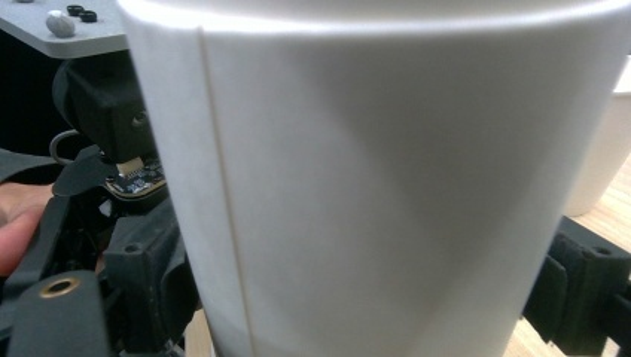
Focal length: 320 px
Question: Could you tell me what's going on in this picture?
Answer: A plain white paper cup fills the view between black gripper parts, with a light wooden surface below and part of a hand at the left.

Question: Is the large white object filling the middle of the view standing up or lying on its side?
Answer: It is standing upright.

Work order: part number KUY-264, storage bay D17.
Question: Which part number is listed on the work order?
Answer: The part number listed is KUY-264.

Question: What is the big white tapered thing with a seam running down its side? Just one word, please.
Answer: Cup

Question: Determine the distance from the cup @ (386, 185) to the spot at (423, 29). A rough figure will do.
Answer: 2 cm

